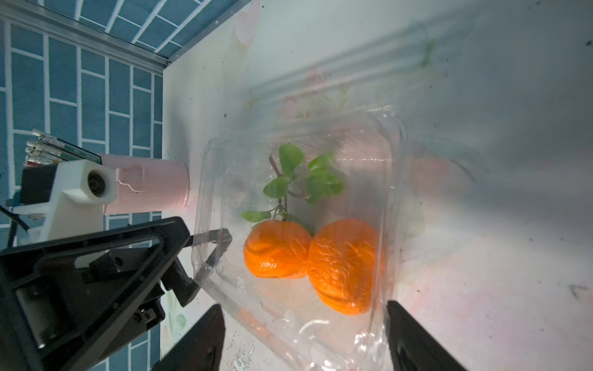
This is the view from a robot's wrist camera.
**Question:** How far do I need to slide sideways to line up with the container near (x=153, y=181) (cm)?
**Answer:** left by 24.3 cm

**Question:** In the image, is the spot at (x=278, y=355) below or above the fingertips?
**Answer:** below

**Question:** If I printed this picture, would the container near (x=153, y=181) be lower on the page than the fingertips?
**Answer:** no

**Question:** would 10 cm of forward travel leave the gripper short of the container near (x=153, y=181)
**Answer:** yes

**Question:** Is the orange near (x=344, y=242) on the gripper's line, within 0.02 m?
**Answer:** no

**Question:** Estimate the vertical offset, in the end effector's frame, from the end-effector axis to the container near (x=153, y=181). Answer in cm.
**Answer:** down by 5.1 cm

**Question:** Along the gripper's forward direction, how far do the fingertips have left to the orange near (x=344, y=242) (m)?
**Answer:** approximately 0.050 m

